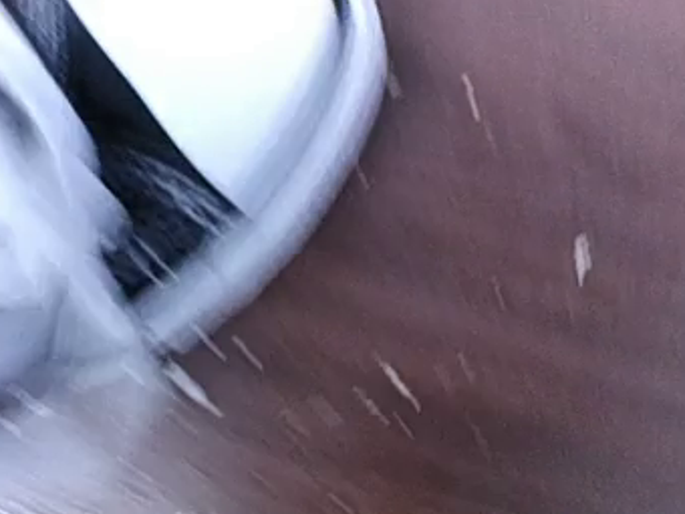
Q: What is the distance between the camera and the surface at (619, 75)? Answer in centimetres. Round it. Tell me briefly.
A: Approximately 17cm.
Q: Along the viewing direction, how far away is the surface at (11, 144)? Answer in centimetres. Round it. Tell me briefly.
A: 11cm or so.
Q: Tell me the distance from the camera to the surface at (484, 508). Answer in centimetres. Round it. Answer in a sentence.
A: That's 15cm.
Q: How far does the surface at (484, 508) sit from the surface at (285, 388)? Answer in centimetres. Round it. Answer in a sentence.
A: The distance is about 6cm.
